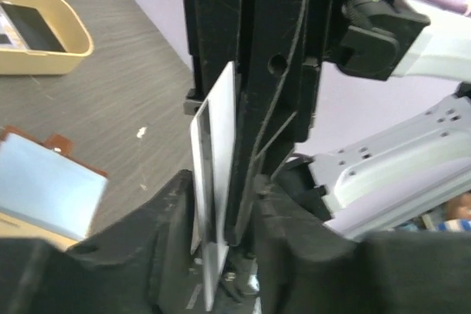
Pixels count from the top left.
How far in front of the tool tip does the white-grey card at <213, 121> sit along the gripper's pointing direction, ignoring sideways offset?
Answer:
6mm.
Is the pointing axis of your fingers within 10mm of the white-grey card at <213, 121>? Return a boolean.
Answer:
false
